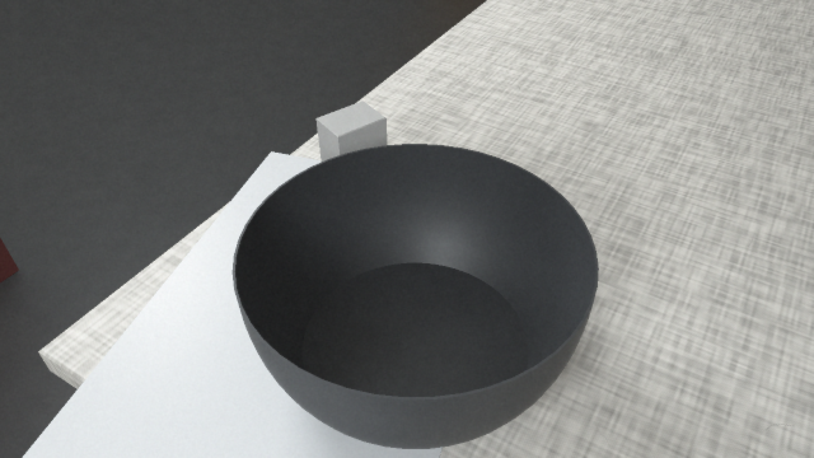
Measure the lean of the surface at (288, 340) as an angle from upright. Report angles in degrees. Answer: ~33°.
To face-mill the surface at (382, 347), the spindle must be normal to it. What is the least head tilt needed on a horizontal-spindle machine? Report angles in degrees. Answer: ~90°.
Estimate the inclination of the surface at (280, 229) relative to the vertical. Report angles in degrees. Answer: ~8°.
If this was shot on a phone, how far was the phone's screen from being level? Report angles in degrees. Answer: ~48°.
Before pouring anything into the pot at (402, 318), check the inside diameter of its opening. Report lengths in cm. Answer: ~24 cm.
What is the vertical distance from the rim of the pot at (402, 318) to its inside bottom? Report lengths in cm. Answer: ~10 cm.
